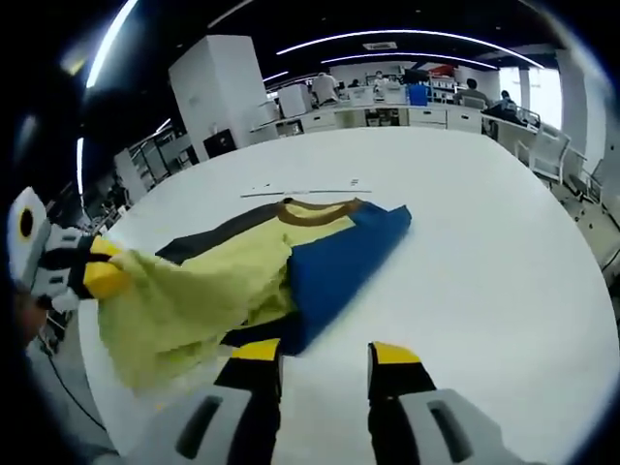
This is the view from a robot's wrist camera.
The estimated distance from the white pillar at pixel [228, 92] to the white table at pixel [484, 252] is 3.022 m.
In the real scene, the brown collar at pixel [314, 208] and the dark sleeve at pixel [208, 242] are separated by 0.184 m, point to point.
In this image, the depth of the white table at pixel [484, 252] is roughly 0.182 m.
